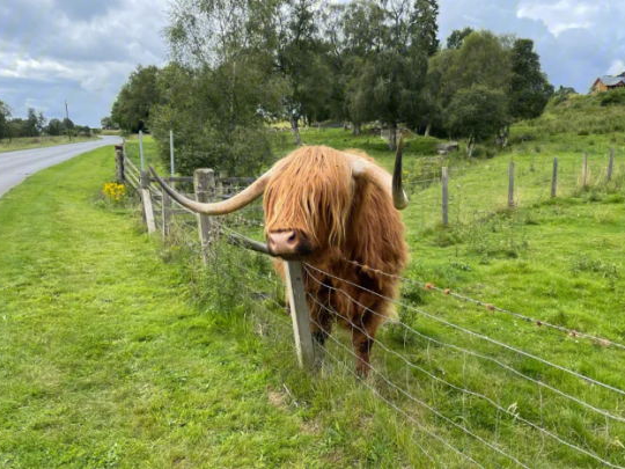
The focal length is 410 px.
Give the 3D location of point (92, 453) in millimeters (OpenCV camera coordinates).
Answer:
(-1471, 1460, 2744)

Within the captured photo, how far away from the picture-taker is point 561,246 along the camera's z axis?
310 inches

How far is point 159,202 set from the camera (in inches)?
377

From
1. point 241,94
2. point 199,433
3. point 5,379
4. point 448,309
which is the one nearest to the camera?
point 199,433

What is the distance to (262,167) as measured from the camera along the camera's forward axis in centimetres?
1712

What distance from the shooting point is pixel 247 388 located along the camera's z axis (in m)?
3.39

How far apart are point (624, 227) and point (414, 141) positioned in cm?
2820

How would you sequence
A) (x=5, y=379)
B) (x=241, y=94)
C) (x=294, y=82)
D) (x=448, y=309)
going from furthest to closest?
(x=294, y=82), (x=241, y=94), (x=448, y=309), (x=5, y=379)

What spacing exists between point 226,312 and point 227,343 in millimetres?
493

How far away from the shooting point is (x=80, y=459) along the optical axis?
106 inches

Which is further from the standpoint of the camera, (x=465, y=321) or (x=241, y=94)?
(x=241, y=94)

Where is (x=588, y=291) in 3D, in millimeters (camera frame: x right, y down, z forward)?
(3819, 785, 5669)

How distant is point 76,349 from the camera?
404 centimetres

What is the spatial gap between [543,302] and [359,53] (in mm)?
35111

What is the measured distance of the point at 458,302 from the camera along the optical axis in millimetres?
5412

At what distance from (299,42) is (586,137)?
2268 cm

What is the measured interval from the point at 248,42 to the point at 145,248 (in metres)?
14.9

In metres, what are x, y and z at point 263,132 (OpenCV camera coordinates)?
(-2.08, -4.30, 17.35)

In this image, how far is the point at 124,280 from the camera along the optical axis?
6.17 meters

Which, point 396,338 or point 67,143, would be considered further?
point 67,143

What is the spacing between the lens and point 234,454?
270cm

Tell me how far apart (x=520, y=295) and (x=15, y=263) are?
780 cm

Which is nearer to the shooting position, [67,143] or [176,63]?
[176,63]
